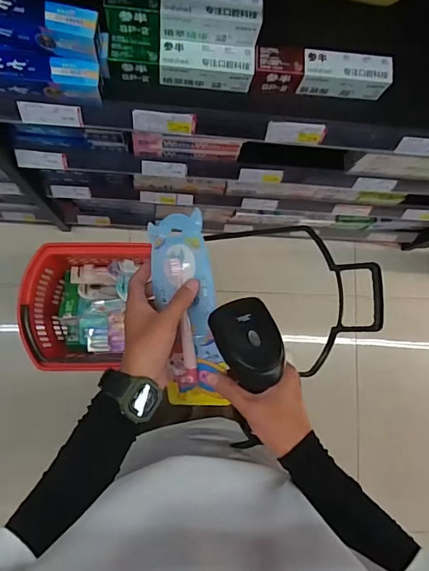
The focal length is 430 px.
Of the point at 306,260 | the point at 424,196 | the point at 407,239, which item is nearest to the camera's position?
the point at 424,196

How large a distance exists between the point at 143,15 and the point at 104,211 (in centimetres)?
69.7

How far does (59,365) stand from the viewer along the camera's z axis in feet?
3.435

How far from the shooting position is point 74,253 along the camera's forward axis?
1129 mm

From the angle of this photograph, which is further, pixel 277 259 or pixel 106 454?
pixel 277 259

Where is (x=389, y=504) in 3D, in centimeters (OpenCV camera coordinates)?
(60.4, 75.7, 148.7)

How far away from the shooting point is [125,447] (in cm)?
44.0

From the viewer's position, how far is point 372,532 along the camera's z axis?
1.300 feet

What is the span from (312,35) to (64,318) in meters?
0.946

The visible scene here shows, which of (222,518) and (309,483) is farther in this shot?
(309,483)

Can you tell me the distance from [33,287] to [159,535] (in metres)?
0.861

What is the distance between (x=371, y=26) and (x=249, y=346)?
94.7 centimetres

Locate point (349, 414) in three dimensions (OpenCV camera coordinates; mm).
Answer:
(462, 442, 1477)

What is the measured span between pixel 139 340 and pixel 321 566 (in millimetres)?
257

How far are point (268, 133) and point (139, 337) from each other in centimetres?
44.9

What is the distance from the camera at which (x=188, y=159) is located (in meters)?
0.888

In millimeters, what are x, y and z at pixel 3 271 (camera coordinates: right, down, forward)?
(-1063, -69, 2168)

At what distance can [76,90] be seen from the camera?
0.653 metres

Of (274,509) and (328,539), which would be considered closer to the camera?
(328,539)

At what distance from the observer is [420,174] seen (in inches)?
35.79

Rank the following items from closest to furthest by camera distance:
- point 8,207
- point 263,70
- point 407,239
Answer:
point 263,70
point 8,207
point 407,239

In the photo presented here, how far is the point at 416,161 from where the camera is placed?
871mm

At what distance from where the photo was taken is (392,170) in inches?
35.26
